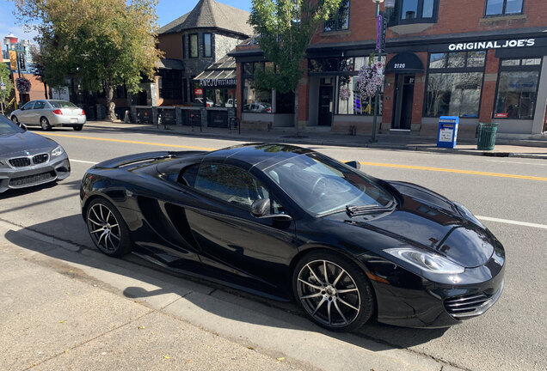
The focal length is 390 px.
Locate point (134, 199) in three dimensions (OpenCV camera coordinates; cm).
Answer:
(-154, 16, 434)

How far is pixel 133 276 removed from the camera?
4.17 m

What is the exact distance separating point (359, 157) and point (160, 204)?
30.8ft

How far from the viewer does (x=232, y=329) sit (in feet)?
10.6

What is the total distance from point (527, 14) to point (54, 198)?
1962cm

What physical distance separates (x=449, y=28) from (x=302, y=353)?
65.0ft

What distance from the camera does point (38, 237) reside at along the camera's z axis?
5348 millimetres

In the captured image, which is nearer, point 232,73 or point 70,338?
point 70,338

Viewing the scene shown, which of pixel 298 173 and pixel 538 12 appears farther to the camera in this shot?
pixel 538 12

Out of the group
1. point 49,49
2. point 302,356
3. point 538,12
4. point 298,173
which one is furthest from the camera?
point 49,49

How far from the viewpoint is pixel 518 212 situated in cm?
638

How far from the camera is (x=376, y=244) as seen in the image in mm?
3047

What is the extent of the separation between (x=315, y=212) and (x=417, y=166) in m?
8.56

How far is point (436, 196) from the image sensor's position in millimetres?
4504

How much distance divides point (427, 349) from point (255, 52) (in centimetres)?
2333

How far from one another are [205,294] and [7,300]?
177 cm

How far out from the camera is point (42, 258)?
15.2 feet

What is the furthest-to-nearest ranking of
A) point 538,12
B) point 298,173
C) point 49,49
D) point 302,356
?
point 49,49 > point 538,12 > point 298,173 > point 302,356

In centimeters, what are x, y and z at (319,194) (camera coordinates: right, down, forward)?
(44, 9, 373)

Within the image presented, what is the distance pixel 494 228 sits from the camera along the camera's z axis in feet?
18.2

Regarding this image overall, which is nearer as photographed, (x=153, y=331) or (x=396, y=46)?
(x=153, y=331)

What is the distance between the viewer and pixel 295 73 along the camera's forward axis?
751 inches

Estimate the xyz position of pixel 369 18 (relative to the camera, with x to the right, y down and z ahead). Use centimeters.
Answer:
(506, -882, 2064)
